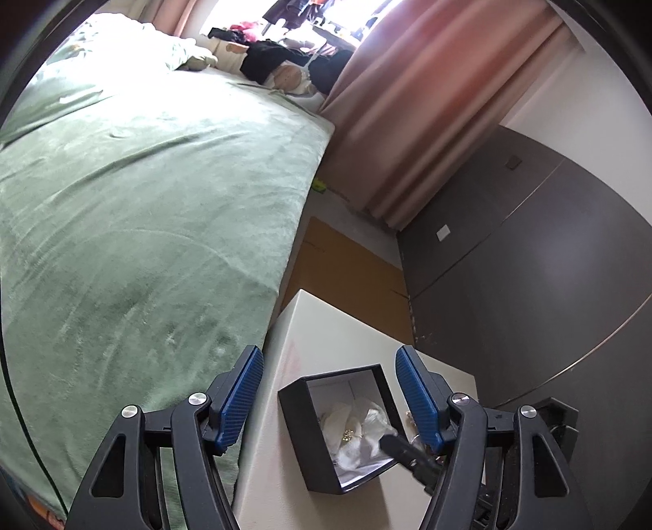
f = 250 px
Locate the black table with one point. not in the image
Range to the spot at pixel (446, 404)? Use centimetres. Roughly is fine. Spell it out. seven centimetres
Report the point-to-point distance between the spot at pixel (134, 246) and the black box at (296, 424). Use centimetres. Roughly is fine. Spell it out. twenty-seven centimetres
Along the viewing direction, how far away is the spot at pixel (199, 184)? Use centimetres. Roughly is fine. Spell it out. thirty-six centimetres
Depth estimate for the pink curtain at (424, 102), please. Use centimetres. Roughly is fine. Spell it out. one hundred eight centimetres
Is a bed visible? yes
